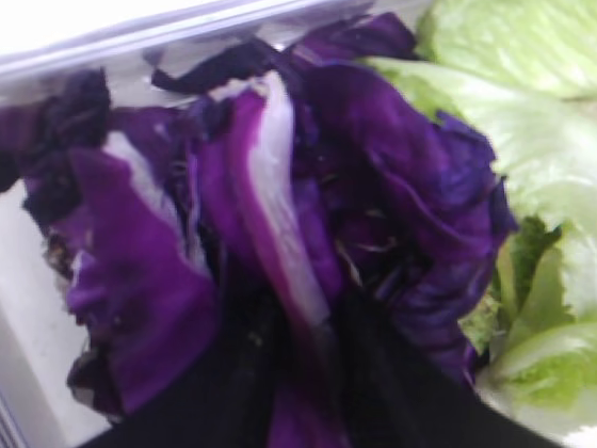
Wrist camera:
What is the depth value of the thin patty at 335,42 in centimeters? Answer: Not visible.
